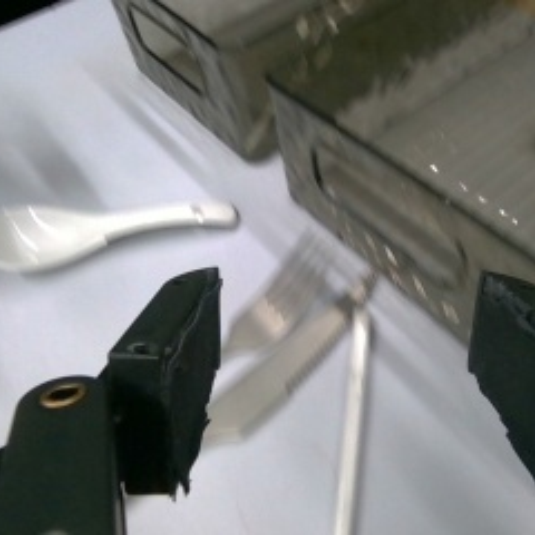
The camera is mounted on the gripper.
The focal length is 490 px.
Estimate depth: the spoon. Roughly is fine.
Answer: ~259 millimeters
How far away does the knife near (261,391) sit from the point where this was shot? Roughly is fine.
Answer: ~206 millimeters
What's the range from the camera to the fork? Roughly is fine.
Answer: ~224 millimeters
